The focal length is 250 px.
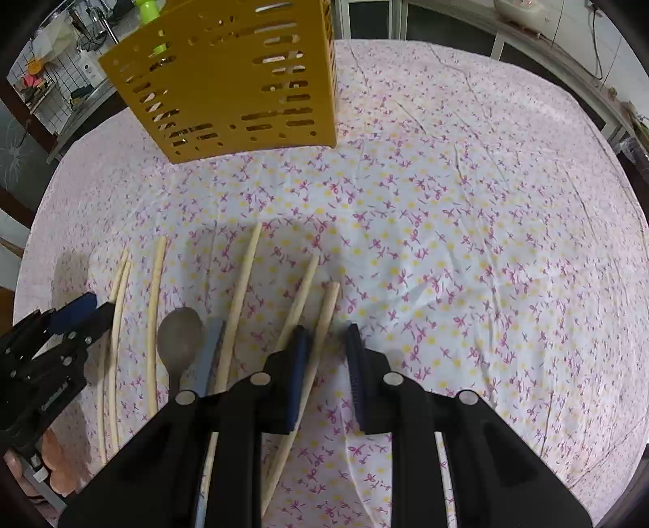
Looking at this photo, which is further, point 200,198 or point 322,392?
point 200,198

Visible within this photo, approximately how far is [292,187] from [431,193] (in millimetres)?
91

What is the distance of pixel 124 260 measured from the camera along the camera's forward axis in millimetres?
156

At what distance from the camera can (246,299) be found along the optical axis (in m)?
0.136

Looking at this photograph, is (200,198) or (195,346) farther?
(200,198)

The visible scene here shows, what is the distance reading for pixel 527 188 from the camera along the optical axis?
0.142 metres

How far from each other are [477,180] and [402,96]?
10.8 centimetres

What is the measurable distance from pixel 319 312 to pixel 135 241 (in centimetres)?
16.1

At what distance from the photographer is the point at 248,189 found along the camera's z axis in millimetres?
161

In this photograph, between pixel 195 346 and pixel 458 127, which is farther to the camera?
pixel 458 127

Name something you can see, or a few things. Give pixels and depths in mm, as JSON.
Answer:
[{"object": "yellow slotted utensil holder", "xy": [235, 85], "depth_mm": 118}, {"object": "grey spoon", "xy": [180, 339], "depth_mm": 128}]

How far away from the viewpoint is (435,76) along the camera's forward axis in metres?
0.193

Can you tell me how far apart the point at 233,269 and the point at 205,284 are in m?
0.021

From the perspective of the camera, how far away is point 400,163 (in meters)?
0.157

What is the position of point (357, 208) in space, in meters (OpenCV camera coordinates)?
(0.020, -0.035, 0.149)

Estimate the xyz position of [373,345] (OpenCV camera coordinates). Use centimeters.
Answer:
(2.5, 4.0, 12.2)

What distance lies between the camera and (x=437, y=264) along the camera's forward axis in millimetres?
132

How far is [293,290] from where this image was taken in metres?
0.135
